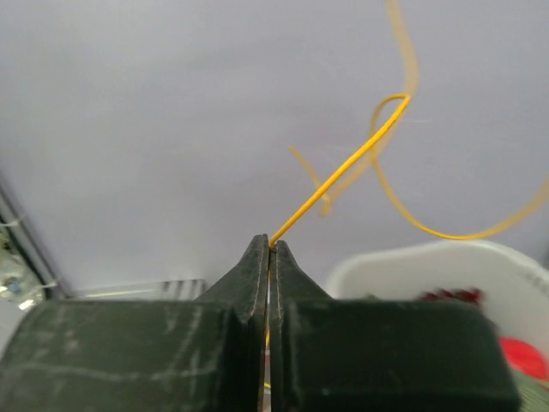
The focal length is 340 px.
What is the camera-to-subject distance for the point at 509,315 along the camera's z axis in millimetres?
468

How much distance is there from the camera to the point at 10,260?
24.34 inches

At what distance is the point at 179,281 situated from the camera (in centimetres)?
69.8

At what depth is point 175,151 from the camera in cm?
54.6

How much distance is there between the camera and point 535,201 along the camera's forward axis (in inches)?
24.11

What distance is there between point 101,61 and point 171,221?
0.282 m

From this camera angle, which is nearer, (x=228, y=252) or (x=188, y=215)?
(x=188, y=215)

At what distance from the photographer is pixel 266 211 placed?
2.000 feet

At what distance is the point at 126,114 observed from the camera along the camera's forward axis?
1.681 feet

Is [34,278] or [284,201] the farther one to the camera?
[34,278]

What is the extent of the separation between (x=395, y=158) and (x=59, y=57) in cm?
52.8

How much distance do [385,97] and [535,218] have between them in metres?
0.399

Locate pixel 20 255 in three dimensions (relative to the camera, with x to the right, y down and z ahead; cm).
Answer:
(-47.4, 9.2, 61.6)

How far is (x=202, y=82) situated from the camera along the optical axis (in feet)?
1.607

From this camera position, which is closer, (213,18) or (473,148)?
(213,18)

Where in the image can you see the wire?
(343, 172)

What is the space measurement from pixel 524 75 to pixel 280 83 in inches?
14.31

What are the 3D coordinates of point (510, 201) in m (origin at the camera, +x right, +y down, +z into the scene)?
(0.432, -0.008, 0.611)
